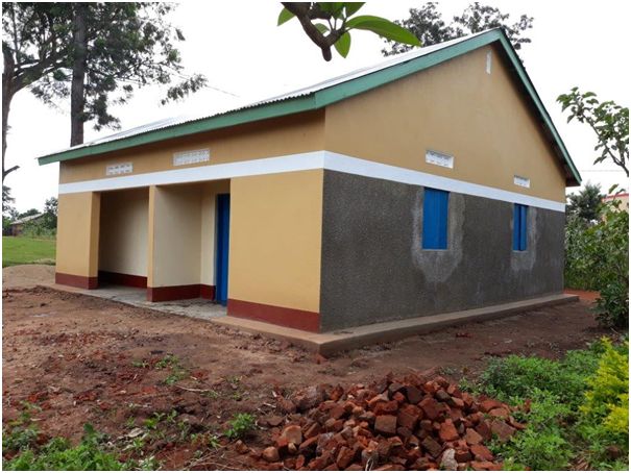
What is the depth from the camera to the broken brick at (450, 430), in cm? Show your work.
Opposite edges: (448, 419), (448, 441)
True size across the line of sight ≈ 17.8 cm
Apparent size = 441 − 419 = 22 px
Focal length ≈ 510 px
Distance = focal length × true size / apparent size = 510 × 17.8 / 22 = 412.6 cm
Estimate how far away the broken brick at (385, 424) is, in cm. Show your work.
Opposite edges: (374, 424), (396, 424)
True size across the line of sight ≈ 17.9 cm
Apparent size = 396 − 374 = 22 px
Distance = focal length × true size / apparent size = 510 × 17.9 / 22 = 415.0 cm
